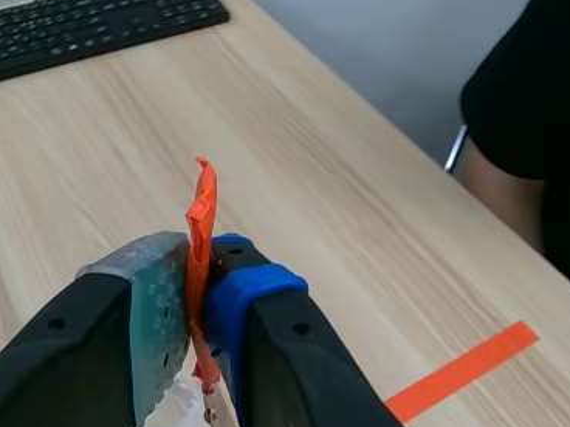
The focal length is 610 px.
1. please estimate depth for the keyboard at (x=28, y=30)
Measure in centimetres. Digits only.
69.3
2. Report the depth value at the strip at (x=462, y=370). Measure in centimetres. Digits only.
45.2
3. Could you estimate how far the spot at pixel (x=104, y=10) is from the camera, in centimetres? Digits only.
72.9
